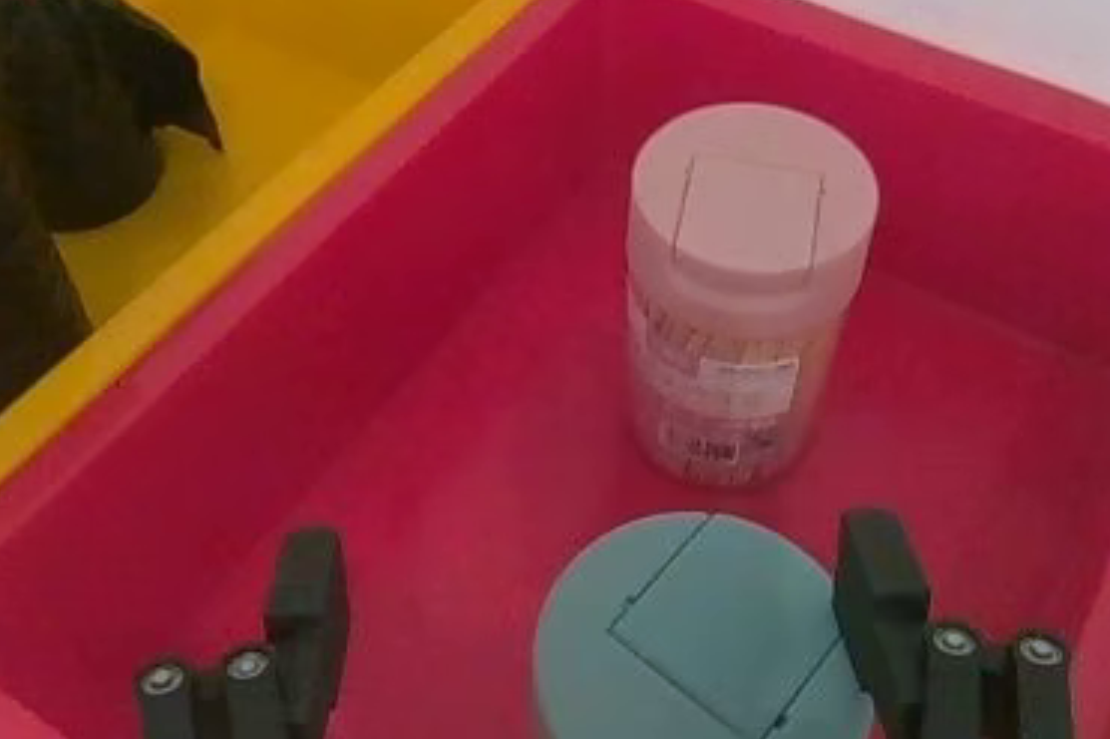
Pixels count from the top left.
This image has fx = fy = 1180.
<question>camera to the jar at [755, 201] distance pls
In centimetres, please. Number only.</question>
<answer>23.4</answer>
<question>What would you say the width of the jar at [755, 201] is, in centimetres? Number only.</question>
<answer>4.5</answer>
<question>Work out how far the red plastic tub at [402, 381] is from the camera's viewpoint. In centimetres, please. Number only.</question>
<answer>29.9</answer>
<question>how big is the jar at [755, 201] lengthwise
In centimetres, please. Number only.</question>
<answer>8.8</answer>
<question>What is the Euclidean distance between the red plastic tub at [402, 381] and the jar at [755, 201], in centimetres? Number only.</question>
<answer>10.9</answer>
